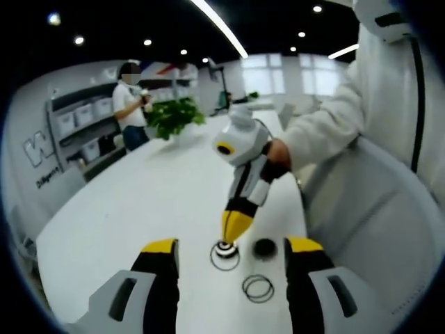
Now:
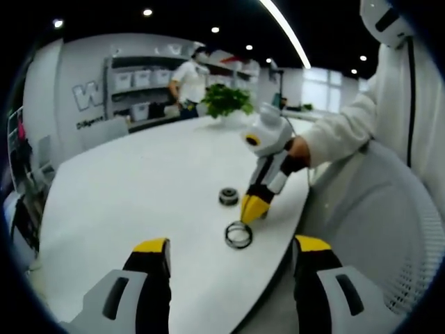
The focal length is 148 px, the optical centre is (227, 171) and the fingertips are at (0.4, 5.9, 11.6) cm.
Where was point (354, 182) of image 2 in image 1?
[351, 186]
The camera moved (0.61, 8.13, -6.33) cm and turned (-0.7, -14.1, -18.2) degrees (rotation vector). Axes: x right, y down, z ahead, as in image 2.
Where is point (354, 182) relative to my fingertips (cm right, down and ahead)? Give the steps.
Same point in image 1: (351, 186)
Lens distortion: too large to triangulate
Estimated depth ≈ 19.8 cm
Right of the camera ≈ 23.6 cm
Down from the camera ≈ 2.2 cm
Offset = (right, down, depth) − fingertips = (23.6, 2.2, 19.8) − (0.4, 5.9, 11.6) = (23.2, -3.7, 8.2) cm
Between the fingers? no
